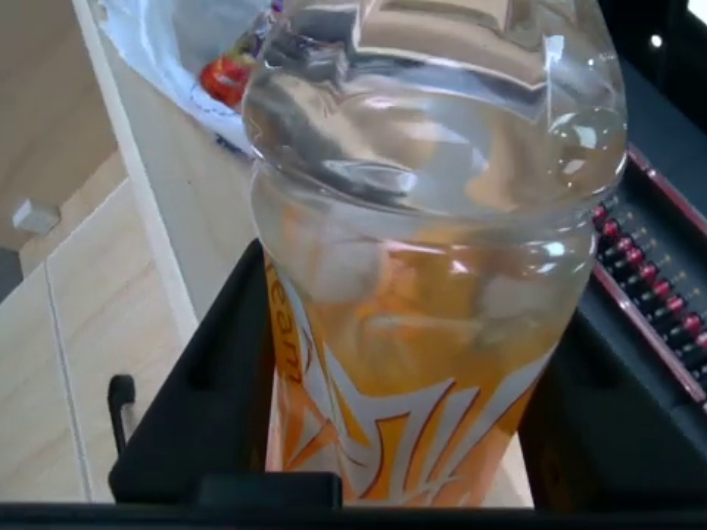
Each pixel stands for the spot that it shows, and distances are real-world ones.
As the crow flies, the point at 53,80 to the point at 201,234 is 938 mm.
The distance of the point at 47,171 from the point at 145,178 is about 1045 mm.
The depth of the point at 95,130 is 1210 mm.
A straight line from the point at 137,142 to the point at 167,109 would be 108 mm long.
